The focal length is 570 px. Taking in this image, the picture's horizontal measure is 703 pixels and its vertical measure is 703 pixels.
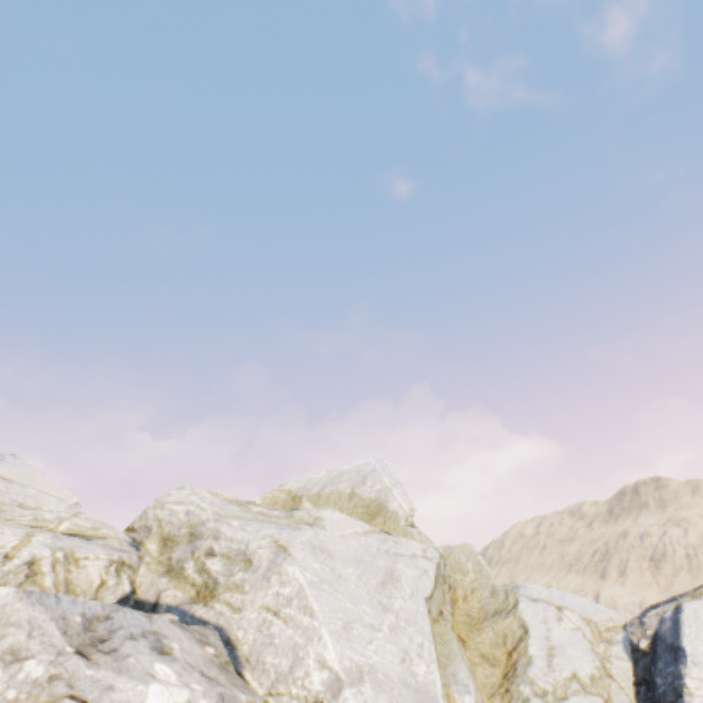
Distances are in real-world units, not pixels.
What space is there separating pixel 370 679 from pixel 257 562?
3.40 meters

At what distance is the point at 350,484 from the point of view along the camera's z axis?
15.7 meters

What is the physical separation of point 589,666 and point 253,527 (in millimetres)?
8126

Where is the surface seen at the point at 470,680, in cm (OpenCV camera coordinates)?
(235, 646, 1041)

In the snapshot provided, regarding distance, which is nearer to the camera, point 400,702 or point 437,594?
point 400,702

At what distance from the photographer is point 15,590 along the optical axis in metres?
8.93

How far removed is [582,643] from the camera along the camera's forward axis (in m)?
12.4

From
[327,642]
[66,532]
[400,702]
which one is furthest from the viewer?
[66,532]

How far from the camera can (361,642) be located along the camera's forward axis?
32.1 ft

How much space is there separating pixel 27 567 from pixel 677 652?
1296cm

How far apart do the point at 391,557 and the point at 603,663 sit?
18.0 ft

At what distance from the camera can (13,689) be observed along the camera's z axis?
7791mm

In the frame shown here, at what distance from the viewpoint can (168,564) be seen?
12339 mm

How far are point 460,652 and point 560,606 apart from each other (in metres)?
3.75

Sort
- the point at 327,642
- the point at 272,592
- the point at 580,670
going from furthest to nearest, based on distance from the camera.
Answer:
1. the point at 580,670
2. the point at 272,592
3. the point at 327,642

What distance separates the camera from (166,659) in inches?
354

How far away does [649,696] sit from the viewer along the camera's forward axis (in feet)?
36.8

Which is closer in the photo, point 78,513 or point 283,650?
point 283,650

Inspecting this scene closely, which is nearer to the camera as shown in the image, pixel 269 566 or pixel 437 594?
pixel 269 566

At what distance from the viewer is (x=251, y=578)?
11.2m

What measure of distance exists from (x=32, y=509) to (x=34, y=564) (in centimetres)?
297

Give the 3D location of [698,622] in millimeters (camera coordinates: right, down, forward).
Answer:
(7436, 5836, 11053)

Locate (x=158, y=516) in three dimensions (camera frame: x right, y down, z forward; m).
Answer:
(-4.47, 3.97, 13.54)
